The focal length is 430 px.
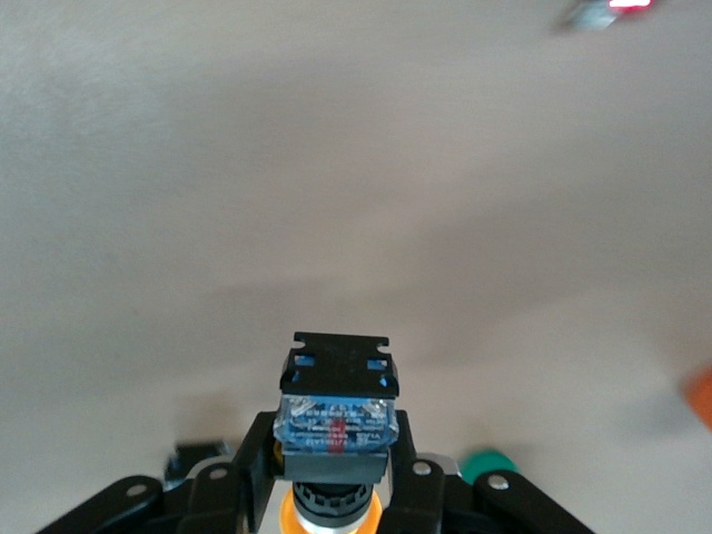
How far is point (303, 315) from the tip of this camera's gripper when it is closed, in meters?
0.072

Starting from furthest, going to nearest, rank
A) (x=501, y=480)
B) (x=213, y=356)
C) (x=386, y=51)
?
(x=213, y=356) → (x=386, y=51) → (x=501, y=480)

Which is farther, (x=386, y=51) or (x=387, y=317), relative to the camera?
(x=387, y=317)

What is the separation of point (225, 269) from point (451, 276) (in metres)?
0.110

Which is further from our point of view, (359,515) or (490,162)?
(490,162)

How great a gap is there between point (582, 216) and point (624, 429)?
0.159m

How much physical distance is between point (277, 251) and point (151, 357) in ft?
0.321

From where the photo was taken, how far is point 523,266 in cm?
21.0

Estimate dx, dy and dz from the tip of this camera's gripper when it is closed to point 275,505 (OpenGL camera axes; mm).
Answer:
(-49, -103, -138)

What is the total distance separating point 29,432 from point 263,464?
21.5 cm

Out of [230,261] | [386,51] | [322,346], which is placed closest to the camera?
[322,346]

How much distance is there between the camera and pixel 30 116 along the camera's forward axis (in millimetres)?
171

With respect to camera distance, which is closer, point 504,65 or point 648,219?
point 504,65

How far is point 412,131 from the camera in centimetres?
17.7

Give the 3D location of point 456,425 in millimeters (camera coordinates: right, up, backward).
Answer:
(60, -95, -265)

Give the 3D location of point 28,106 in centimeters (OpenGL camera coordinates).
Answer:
(-13.1, 6.5, -16.9)

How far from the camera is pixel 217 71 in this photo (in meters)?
0.164

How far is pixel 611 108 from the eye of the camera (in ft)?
0.571

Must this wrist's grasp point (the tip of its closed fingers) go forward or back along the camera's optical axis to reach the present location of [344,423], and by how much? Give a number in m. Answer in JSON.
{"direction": "back", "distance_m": 0.041}

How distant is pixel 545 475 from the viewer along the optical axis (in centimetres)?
29.0

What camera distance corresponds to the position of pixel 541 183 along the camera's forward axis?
0.620ft

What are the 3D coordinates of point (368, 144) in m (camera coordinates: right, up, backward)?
(0.004, 0.053, -0.179)

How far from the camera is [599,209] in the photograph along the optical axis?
19.6cm

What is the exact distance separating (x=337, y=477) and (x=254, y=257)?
0.357 feet

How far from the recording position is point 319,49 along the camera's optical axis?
0.161 metres

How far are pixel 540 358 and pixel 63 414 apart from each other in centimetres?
27.8

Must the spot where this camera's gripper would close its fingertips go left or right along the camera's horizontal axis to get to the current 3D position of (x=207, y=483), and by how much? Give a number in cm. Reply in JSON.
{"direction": "left", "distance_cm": 2.9}
